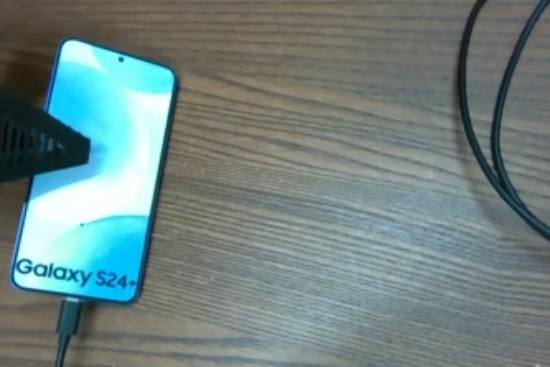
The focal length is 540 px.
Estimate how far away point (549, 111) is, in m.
0.32
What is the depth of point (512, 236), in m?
0.31
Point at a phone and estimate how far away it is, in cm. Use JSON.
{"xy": [84, 232], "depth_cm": 33.1}
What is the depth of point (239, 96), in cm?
35.0
